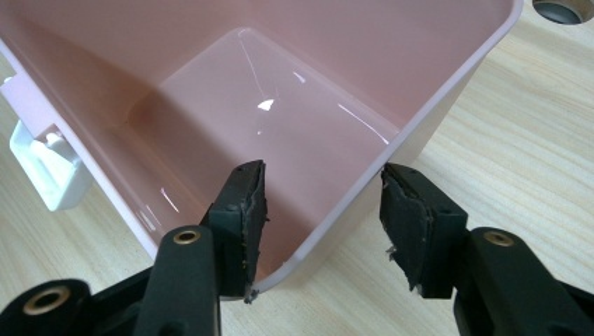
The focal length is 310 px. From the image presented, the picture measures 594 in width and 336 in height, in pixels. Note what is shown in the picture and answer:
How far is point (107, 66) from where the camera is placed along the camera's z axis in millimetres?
226

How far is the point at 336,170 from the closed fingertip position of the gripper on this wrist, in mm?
112

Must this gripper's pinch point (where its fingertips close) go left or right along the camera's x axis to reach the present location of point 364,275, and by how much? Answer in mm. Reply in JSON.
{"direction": "right", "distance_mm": 35}

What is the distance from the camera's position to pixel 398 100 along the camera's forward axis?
0.21 meters

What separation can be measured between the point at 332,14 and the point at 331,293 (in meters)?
0.18

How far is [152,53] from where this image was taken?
24.7 cm

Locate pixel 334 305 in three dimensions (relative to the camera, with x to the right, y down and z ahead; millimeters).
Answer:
(23, 86, 189)

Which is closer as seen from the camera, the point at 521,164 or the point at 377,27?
the point at 377,27

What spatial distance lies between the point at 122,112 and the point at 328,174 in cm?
17.9

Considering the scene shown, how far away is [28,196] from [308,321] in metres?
0.24

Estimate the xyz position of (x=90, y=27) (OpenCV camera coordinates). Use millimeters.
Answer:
(-138, -94, 203)

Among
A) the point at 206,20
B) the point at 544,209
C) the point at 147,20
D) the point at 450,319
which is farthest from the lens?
the point at 206,20

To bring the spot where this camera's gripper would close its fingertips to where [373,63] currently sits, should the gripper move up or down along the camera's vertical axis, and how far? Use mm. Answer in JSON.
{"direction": "up", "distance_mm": 78}

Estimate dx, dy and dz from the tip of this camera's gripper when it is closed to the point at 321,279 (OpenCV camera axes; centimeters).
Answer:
(0.7, 6.5, 8.3)

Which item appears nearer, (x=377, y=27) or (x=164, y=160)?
(x=377, y=27)

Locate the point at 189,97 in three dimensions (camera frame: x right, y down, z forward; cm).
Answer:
(-9.3, -6.1, 26.4)

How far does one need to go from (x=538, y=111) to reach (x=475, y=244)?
0.743ft

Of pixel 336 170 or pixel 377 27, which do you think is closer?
pixel 377 27

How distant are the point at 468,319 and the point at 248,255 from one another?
5.2 centimetres

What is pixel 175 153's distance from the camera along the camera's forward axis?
0.795 feet

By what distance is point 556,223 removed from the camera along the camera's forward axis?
0.20m

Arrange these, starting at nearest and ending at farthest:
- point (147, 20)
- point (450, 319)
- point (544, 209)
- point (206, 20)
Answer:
1. point (450, 319)
2. point (544, 209)
3. point (147, 20)
4. point (206, 20)

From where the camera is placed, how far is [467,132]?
0.746ft

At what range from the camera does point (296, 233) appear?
20.7 centimetres

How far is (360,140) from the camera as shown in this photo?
23.0 cm

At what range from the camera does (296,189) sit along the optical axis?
0.720 ft

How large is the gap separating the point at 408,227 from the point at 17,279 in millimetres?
273
